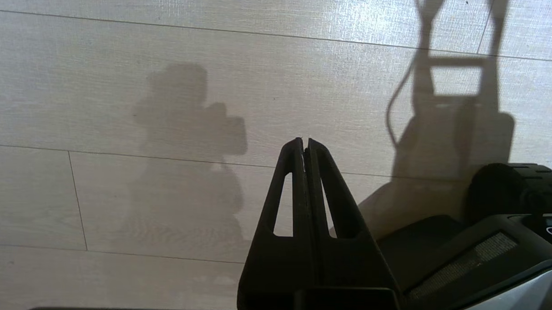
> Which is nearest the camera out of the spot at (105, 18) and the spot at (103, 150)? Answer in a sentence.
Between the spot at (103, 150) and the spot at (105, 18), the nearer to the camera turns out to be the spot at (105, 18).
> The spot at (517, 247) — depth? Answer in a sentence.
Along the camera's viewing axis, the spot at (517, 247) is 10.5in out.
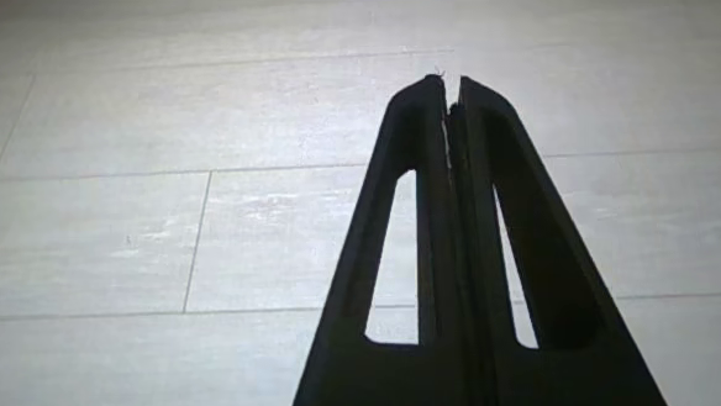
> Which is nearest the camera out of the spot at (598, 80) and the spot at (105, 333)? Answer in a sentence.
Between the spot at (105, 333) and the spot at (598, 80), the nearer to the camera turns out to be the spot at (105, 333).
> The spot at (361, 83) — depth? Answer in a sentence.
Along the camera's viewing axis, the spot at (361, 83) is 41.4in out.
